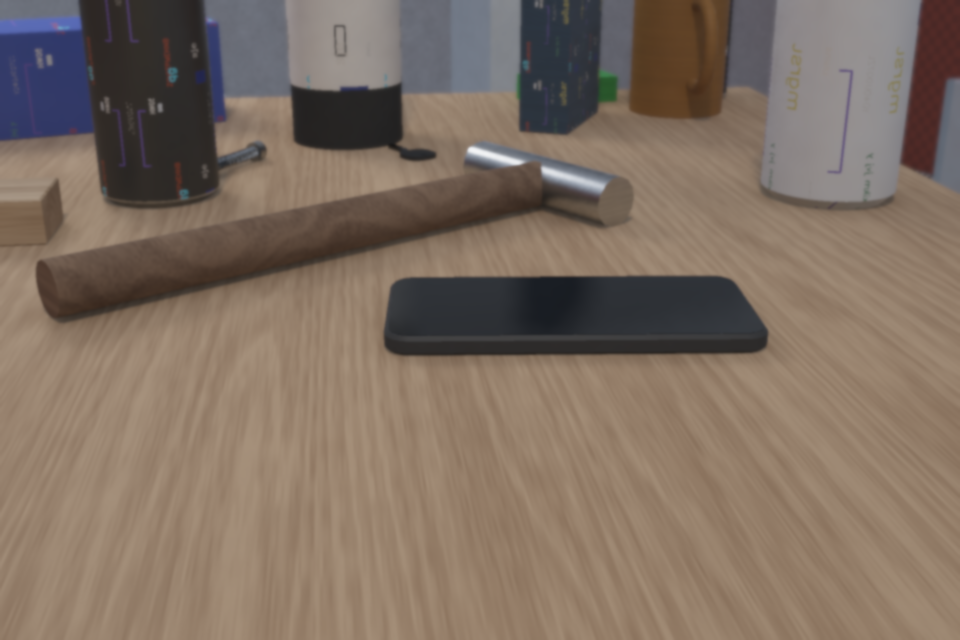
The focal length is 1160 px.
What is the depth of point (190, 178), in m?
0.642
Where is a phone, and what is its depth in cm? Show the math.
Pixel: (571, 316)
Opposite edges: (386, 316), (756, 313)
Apparent size = sqrt((756 - 386)^2 + (316 - 313)^2) = 370 px
True size: about 14.8 cm
Distance = focal length * true size / apparent size = 1160 * 14.8 / 370 = 46.4 cm
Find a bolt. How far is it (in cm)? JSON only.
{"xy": [244, 155], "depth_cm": 73.1}
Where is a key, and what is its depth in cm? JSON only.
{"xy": [413, 153], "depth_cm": 75.5}
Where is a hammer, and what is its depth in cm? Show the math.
Pixel: (330, 228)
Opposite edges: (36, 267), (609, 173)
Apparent size = sqrt((609 - 36)^2 + (267 - 173)^2) = 581 px
True size: about 28.5 cm
Distance = focal length * true size / apparent size = 1160 * 28.5 / 581 = 56.9 cm
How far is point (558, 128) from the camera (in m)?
0.822
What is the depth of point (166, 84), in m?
0.618
